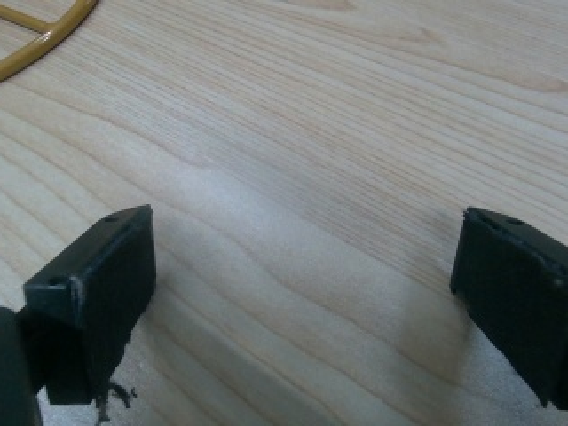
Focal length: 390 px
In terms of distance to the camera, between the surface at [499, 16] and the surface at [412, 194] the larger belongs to the surface at [499, 16].
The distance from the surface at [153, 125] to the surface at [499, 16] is 14.1 cm.
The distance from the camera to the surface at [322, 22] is 15.1 cm.
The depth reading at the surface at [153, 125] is 12.4 cm.
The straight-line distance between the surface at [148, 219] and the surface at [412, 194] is 7.6 cm.
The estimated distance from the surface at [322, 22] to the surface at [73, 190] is 11.0 cm.
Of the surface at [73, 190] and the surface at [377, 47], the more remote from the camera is the surface at [377, 47].
